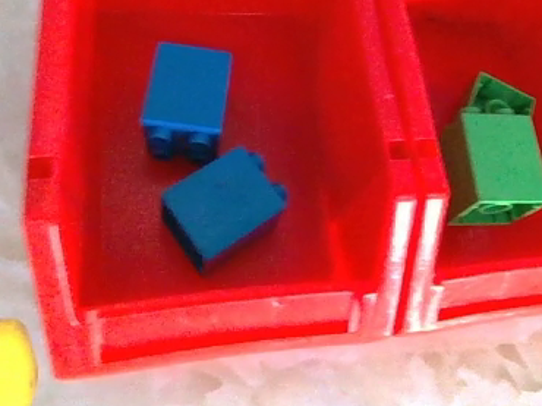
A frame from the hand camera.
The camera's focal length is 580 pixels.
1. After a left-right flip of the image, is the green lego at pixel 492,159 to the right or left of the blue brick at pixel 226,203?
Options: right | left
left
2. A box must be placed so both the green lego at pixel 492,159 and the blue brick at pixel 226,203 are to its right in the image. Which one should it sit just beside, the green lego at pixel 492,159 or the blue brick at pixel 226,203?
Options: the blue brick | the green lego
the blue brick
